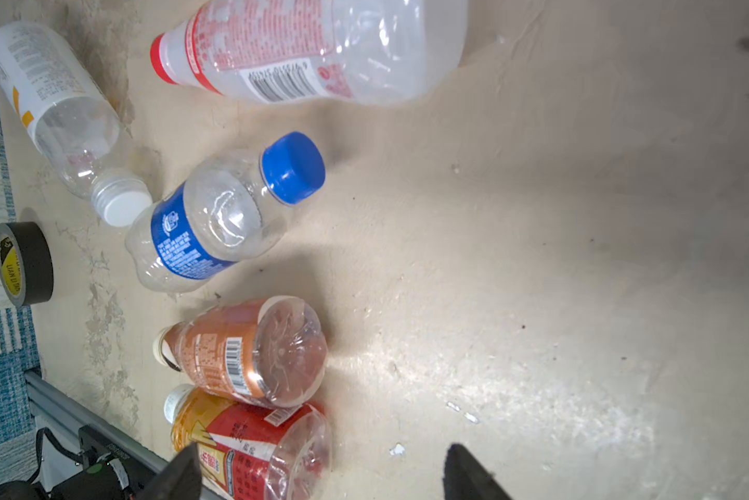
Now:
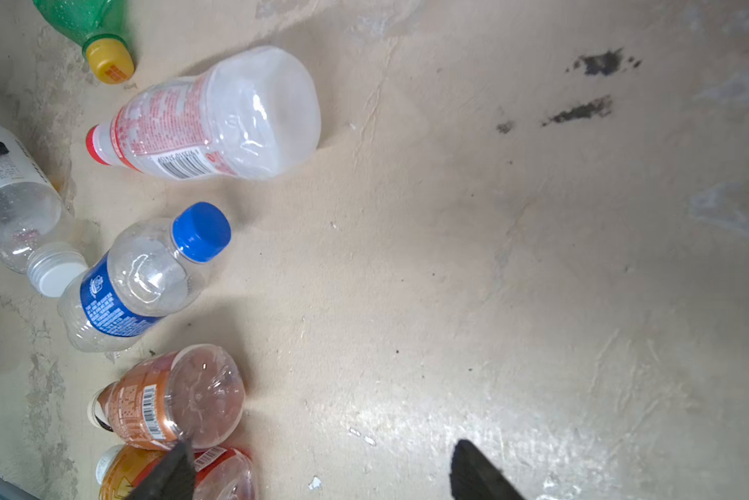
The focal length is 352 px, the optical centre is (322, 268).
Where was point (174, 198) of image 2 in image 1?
[249, 127]
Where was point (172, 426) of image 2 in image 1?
[259, 382]
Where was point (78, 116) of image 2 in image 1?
[135, 25]
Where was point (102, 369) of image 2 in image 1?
[163, 306]
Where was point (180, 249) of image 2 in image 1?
[269, 187]
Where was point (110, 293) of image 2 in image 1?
[186, 232]
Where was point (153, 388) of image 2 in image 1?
[238, 341]
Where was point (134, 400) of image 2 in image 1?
[215, 349]
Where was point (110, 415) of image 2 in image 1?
[183, 359]
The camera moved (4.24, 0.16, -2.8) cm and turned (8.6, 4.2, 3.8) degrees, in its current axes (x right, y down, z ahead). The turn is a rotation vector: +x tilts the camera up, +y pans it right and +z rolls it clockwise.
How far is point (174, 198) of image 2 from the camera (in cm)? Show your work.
Match in image 1: (249, 127)
Lens distortion: small, but non-square pixels can throw off triangulation
Depth ~ 27.1 cm
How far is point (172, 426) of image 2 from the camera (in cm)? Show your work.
Match in image 1: (259, 382)
Lens distortion: small, but non-square pixels can throw off triangulation
Depth ~ 19.1 cm
